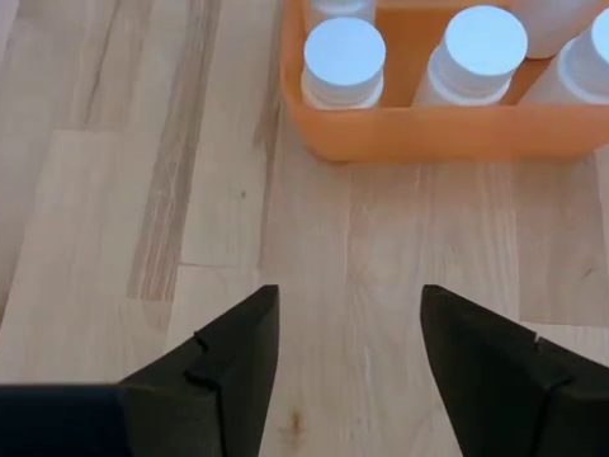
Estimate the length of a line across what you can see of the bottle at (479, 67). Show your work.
Physical span ≈ 3.5 cm
Opposite edges: (438, 47), (509, 82)
Apparent span = √((509 − 438)² + (82 − 47)²) = 79 px
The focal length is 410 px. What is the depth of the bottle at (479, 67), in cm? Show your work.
Depth = focal length × physical span / apparent span = 410 × 3.5 / 79 = 18.2 cm
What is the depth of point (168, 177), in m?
0.246
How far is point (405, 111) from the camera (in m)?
0.178
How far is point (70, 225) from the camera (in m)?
0.241
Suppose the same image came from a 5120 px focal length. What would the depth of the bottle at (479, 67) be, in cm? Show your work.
Depth = focal length × physical span / apparent span = 5120 × 3.5 / 79 = 226.8 cm
